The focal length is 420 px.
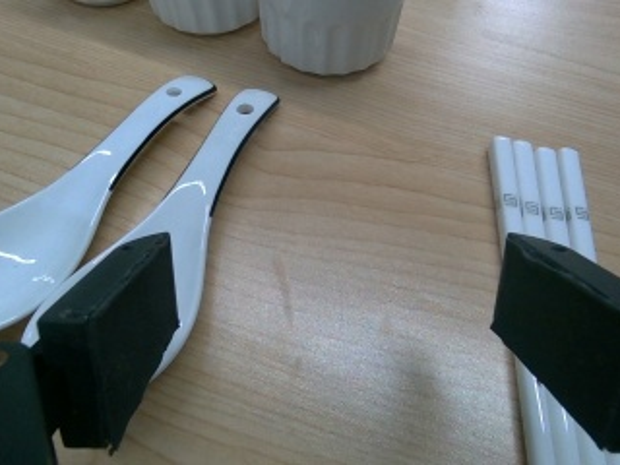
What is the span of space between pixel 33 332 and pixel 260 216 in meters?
0.078

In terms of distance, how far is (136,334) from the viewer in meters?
0.076

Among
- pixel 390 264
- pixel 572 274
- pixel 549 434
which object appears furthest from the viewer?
pixel 390 264

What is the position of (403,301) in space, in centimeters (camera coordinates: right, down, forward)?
(3.1, 2.2, 13.8)

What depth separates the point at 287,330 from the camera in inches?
5.21

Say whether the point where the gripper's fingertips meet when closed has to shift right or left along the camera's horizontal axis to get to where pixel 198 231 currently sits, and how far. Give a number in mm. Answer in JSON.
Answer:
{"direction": "left", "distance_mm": 42}

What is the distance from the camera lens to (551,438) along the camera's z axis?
0.116m

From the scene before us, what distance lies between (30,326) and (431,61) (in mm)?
190

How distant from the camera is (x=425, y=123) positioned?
17.8 centimetres

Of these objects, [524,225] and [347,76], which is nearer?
[524,225]

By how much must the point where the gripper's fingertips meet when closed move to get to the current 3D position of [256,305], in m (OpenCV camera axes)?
(-0.023, 0.015, 0.024)

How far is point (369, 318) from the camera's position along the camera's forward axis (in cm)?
13.5

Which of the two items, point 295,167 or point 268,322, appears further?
point 295,167

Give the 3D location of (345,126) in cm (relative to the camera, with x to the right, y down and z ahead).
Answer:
(1.5, -4.4, 17.5)

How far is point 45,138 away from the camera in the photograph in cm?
16.8

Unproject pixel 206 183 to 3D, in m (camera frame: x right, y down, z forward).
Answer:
(-0.036, -0.017, 0.144)

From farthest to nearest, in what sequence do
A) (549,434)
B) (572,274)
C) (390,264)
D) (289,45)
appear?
(289,45)
(390,264)
(549,434)
(572,274)

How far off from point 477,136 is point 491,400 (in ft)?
0.339

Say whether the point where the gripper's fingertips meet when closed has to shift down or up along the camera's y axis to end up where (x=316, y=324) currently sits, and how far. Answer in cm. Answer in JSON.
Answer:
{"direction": "down", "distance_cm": 2.1}

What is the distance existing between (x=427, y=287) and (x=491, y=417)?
42 millimetres

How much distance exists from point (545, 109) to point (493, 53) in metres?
0.039

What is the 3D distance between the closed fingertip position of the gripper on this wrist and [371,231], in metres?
0.043

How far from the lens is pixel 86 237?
0.135 meters

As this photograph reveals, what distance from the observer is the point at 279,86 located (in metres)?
0.186

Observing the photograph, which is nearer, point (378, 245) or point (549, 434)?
point (549, 434)

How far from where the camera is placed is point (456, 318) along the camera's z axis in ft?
0.446

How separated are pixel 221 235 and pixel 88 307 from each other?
8.4cm
